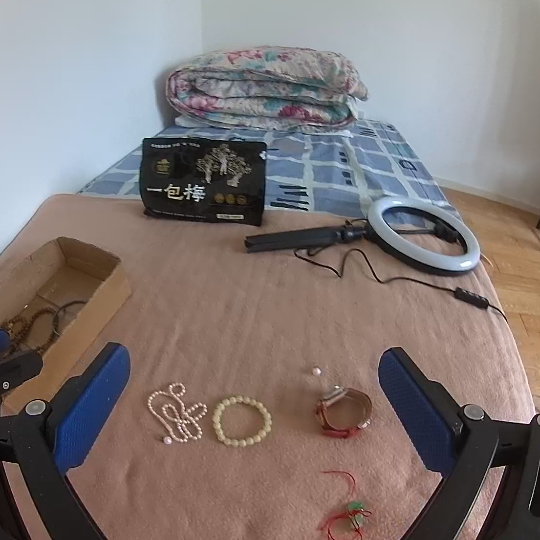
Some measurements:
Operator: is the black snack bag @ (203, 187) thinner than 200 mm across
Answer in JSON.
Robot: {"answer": true}
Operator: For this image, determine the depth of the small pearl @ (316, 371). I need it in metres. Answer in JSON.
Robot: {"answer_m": 0.324}
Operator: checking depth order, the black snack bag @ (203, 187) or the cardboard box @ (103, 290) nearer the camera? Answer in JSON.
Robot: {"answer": "cardboard box"}
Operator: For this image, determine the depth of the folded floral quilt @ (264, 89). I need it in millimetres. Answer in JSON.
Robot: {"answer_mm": 978}
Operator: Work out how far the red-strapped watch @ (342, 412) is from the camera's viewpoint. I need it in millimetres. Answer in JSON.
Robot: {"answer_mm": 287}
